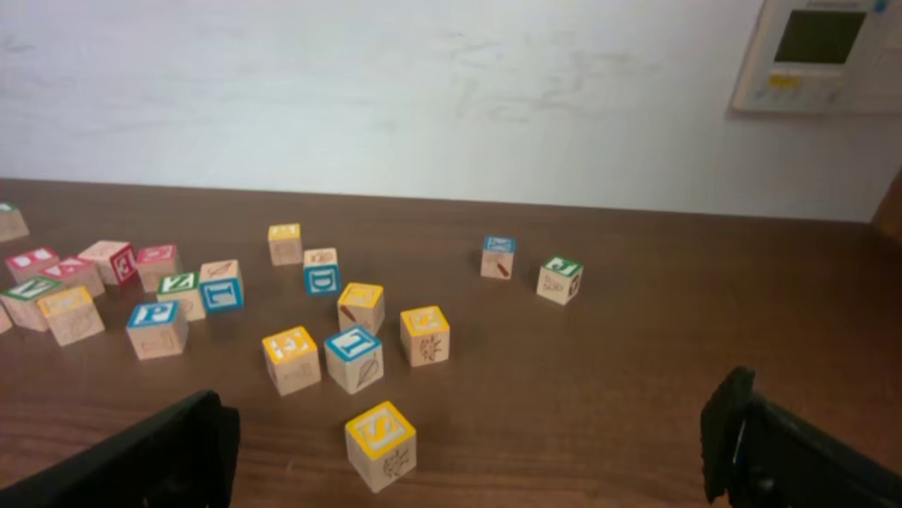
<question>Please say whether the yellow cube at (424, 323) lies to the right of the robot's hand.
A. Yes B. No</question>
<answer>B</answer>
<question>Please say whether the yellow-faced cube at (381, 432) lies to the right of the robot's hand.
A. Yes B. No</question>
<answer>B</answer>
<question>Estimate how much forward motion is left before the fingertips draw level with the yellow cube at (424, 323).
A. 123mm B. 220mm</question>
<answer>B</answer>
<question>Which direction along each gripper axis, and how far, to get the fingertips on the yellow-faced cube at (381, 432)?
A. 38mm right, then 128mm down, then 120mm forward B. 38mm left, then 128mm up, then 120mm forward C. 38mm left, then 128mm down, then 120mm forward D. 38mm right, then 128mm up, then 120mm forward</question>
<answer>C</answer>
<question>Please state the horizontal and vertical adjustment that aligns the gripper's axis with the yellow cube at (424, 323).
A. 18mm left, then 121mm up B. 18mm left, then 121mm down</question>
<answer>B</answer>
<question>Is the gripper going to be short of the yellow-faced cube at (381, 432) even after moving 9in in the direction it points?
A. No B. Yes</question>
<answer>A</answer>
